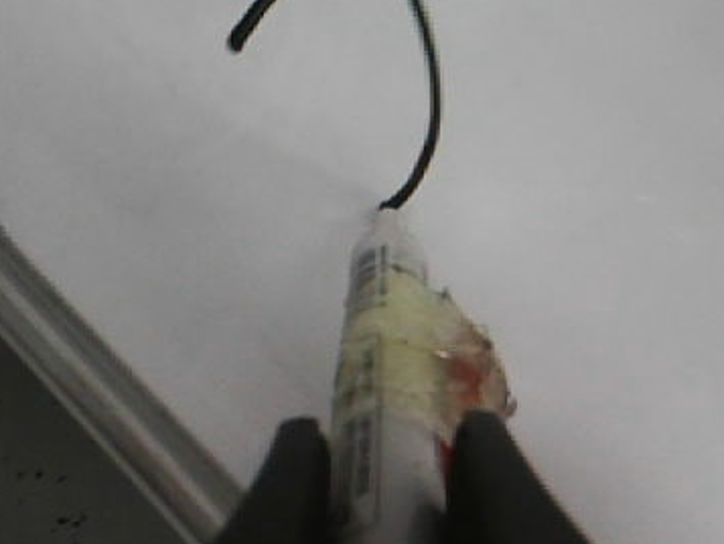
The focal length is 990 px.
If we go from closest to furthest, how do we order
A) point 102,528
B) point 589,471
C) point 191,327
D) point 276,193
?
point 589,471 < point 276,193 < point 191,327 < point 102,528

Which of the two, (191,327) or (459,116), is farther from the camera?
(191,327)

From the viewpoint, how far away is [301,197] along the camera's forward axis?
225 millimetres

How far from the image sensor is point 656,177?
0.181m

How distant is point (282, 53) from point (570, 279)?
8.0 centimetres

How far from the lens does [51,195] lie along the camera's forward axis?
26.6cm

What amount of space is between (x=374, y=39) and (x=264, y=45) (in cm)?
2.8

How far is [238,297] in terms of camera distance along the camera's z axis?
0.242 m

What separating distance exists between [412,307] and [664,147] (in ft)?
0.214

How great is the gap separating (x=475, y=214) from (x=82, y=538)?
101.1cm

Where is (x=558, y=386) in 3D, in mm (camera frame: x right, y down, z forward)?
(40, 23, 204)

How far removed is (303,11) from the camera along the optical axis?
0.211 meters

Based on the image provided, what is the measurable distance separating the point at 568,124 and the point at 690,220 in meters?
0.029

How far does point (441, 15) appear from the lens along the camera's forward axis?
0.640ft

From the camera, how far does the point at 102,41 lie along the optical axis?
0.795ft

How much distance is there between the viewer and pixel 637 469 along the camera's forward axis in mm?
199

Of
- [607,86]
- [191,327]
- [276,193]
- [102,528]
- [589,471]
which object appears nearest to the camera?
[607,86]

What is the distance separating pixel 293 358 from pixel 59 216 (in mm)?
78

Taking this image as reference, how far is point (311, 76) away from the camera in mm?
215

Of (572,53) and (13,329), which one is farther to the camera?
(13,329)

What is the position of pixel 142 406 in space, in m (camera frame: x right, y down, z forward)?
(-0.058, 0.035, 0.267)

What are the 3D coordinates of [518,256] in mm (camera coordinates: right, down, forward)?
(32, -3, 200)

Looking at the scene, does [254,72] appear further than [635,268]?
Yes
